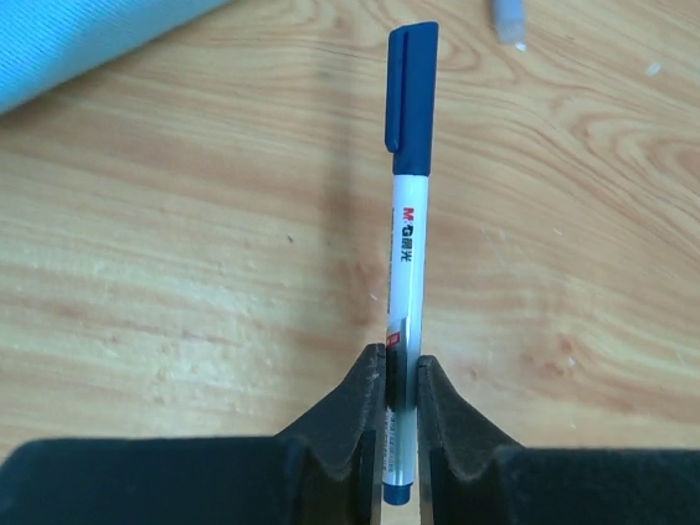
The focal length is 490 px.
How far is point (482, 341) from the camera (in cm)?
20.2
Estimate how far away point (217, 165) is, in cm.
17.4
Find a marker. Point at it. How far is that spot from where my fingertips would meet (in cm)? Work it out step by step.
Where the fingertips would meet: pixel (402, 362), depth ~ 14.9 cm
Marker: pixel (415, 42), depth ~ 12.7 cm
Ahead = object depth - fingertip depth = 12.7 - 14.9 = -2.2 cm
Right of the fingertips ~ 0.3 cm
Down from the fingertips ~ -8.7 cm
Straight-line distance = sqrt(ahead**2 + right**2 + down**2) = sqrt((-2.2)**2 + 0.3**2 + (-8.7)**2) = 9.0 cm
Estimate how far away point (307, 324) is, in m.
0.18
